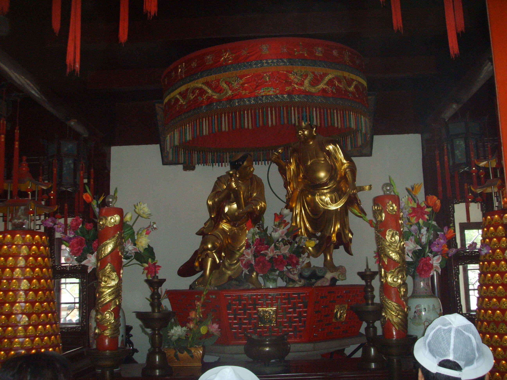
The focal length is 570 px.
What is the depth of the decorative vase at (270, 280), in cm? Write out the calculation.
Endpoints: (261, 276), (278, 276)
True span ≈ 14.0 cm
Apparent span = 278 - 261 = 17 px
Distance = focal length × true span / apparent span = 570 × 14.0 / 17 = 469.4 cm
